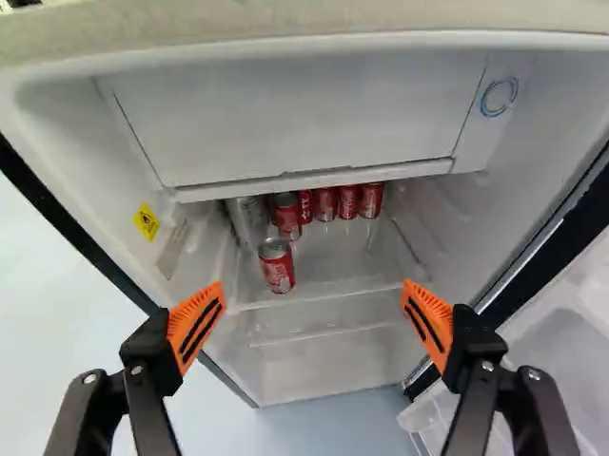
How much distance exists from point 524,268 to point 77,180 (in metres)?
0.429

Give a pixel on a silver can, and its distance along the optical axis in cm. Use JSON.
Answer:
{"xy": [248, 221], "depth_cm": 45.3}

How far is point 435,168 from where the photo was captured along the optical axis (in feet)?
0.911

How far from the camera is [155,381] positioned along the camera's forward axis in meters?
0.099

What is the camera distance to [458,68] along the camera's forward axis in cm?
20.0

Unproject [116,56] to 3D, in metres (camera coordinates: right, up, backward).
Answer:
(-0.102, 0.094, -0.111)

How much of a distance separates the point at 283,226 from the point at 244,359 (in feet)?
0.969

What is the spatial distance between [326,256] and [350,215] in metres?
0.182

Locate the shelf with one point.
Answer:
(334, 286)

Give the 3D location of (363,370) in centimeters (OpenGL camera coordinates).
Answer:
(14.5, -38.9, -66.4)

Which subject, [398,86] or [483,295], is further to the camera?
[483,295]

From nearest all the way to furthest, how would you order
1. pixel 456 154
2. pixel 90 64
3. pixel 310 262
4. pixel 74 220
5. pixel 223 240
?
pixel 90 64 < pixel 74 220 < pixel 456 154 < pixel 223 240 < pixel 310 262

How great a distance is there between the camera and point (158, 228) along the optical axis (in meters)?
0.239

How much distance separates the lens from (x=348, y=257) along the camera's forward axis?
2.276 ft

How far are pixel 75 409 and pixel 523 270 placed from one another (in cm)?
38.1

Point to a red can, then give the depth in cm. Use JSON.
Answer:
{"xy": [278, 266], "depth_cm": 38.0}

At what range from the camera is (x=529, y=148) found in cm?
22.6

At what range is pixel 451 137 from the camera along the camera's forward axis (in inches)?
9.88

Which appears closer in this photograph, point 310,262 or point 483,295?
point 483,295

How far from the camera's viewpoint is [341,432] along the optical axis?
1.919 ft
